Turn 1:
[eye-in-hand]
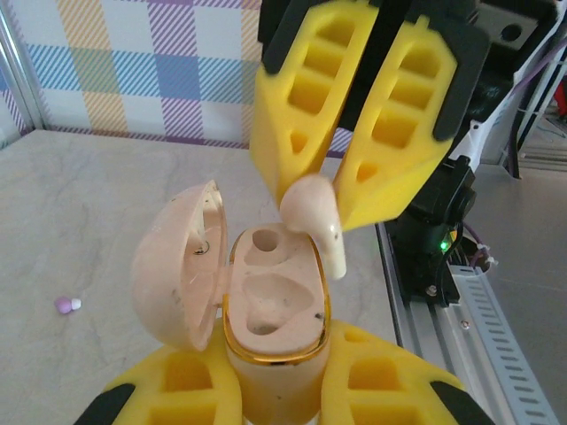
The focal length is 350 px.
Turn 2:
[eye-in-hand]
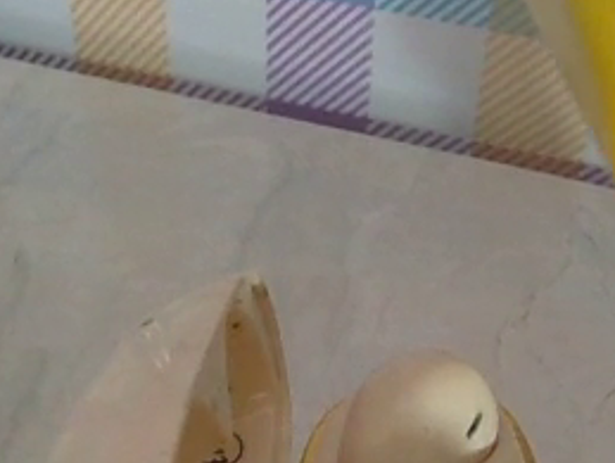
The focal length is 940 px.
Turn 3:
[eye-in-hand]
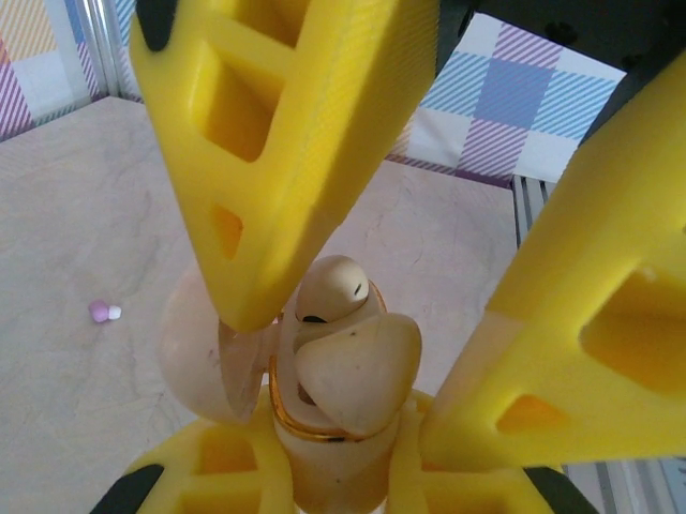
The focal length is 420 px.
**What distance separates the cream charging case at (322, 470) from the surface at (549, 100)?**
678 mm

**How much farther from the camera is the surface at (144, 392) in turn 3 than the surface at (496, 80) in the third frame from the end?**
187 mm

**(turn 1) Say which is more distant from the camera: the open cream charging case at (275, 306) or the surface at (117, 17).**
The surface at (117, 17)

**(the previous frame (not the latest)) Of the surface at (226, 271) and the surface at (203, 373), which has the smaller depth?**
The surface at (203, 373)

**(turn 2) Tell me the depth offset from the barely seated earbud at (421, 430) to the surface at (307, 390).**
385 mm

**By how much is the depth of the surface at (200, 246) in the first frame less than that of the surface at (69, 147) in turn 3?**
503 mm

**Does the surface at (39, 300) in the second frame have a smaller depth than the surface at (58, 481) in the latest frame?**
No

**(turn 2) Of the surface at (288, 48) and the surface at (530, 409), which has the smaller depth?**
The surface at (530, 409)

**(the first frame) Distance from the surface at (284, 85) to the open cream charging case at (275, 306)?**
59 mm

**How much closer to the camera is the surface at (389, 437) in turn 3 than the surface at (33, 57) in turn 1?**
647 mm

